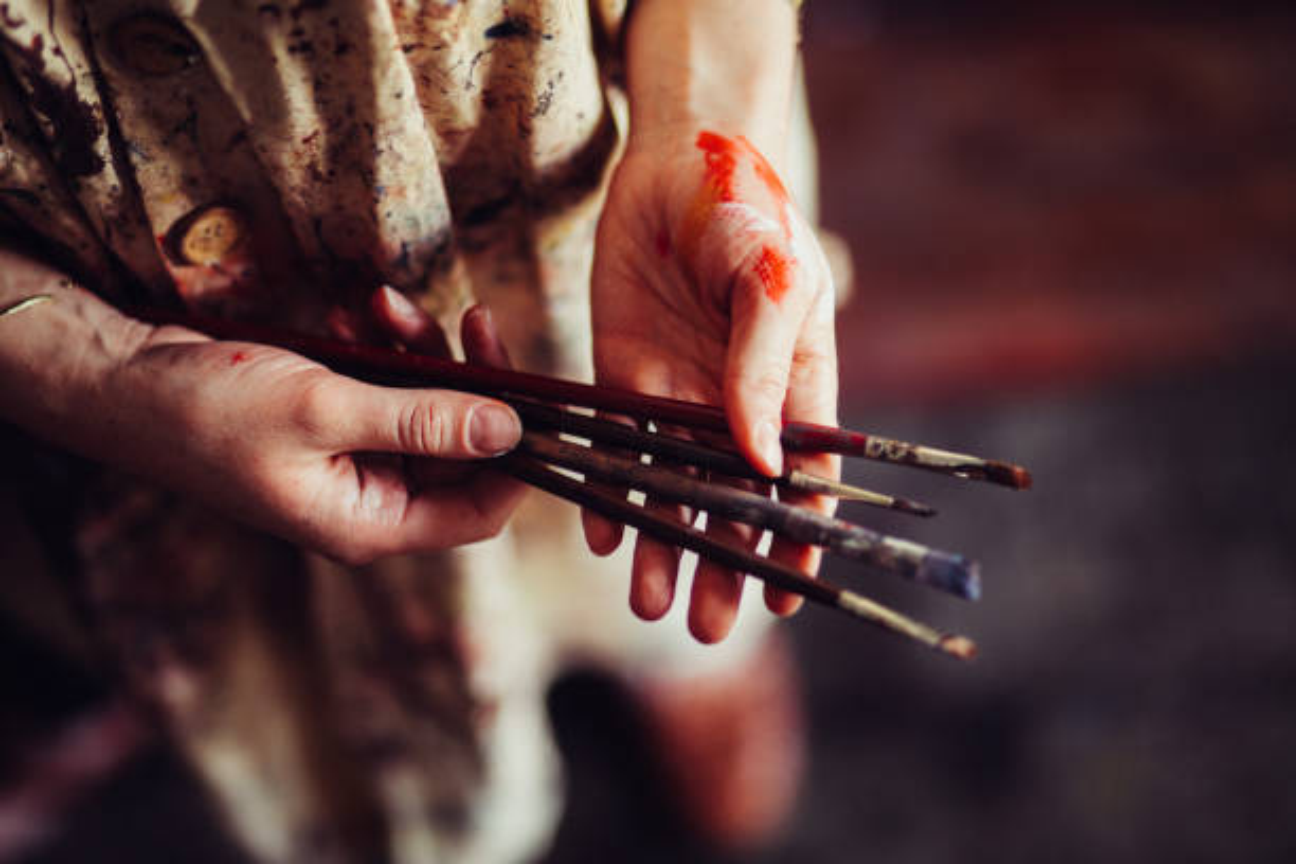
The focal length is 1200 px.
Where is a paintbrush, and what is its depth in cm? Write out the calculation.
Location: (589, 399)
Endpoints: (138, 316), (1028, 475)
Apparent size = sqrt((1028 - 138)^2 + (475 - 316)^2) = 904 px
Actual size ≈ 30.0 cm
Depth = focal length * actual size / apparent size = 1200 * 30.0 / 904 = 39.8 cm
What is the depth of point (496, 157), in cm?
40.9
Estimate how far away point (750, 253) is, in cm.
38.6
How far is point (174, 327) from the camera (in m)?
0.40
